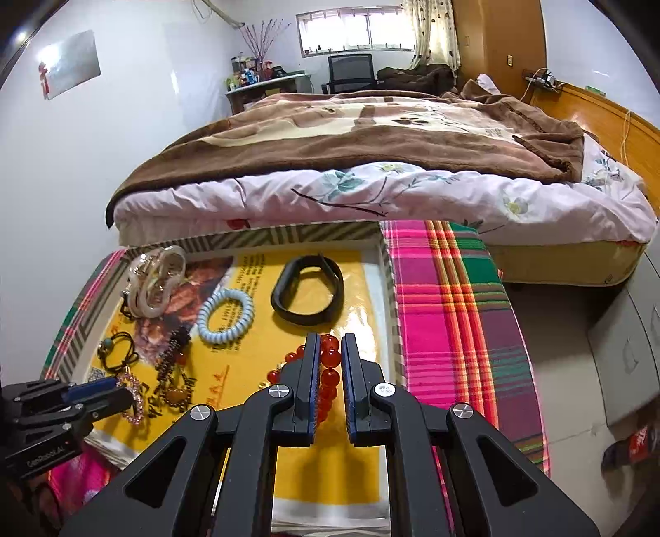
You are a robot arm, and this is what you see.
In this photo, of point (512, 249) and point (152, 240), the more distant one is point (152, 240).
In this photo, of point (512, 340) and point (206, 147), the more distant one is point (206, 147).
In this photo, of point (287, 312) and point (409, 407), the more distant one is point (287, 312).
